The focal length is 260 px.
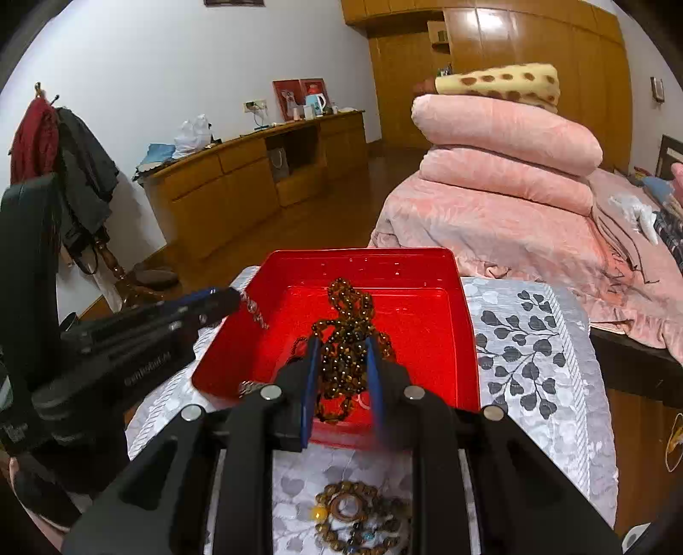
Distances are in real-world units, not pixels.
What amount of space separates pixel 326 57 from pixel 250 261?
2585 mm

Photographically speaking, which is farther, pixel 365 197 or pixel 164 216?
pixel 365 197

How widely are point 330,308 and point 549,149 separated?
75.5 centimetres

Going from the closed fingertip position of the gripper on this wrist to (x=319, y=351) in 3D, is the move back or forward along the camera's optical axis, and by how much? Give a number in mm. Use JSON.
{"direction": "back", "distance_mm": 23}

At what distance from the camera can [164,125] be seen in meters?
1.269

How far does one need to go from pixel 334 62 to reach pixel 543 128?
2.902 m

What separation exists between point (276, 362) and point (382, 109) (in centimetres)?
400.1

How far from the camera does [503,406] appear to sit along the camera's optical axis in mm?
201

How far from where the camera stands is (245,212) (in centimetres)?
161.3

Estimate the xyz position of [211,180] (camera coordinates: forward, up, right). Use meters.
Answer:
(1.332, 0.589, -0.778)

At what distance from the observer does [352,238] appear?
147.7 centimetres

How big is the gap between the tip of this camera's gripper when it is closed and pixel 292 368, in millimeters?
42

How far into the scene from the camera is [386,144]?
141.34 inches

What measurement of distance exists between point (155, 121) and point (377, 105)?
311.6cm

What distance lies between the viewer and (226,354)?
0.837 feet

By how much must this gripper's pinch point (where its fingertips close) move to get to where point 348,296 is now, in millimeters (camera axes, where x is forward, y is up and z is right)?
(15, 27, 2)

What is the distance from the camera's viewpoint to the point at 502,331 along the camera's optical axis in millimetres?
272

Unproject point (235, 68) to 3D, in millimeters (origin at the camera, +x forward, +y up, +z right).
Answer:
(1506, 1753, -890)

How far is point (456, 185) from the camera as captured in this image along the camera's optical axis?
77.0cm

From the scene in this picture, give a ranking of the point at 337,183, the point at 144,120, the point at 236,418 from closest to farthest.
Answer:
the point at 236,418
the point at 144,120
the point at 337,183

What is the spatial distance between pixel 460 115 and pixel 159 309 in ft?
2.770

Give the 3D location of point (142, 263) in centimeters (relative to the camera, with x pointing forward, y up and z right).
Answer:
(139.6, 11.4, -135.8)

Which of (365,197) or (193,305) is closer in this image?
(193,305)

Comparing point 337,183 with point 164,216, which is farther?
point 337,183

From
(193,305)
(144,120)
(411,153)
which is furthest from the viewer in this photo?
(411,153)

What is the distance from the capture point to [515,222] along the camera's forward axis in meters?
0.586

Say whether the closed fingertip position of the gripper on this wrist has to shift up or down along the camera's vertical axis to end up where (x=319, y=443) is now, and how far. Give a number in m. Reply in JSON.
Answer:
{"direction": "down", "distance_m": 0.111}
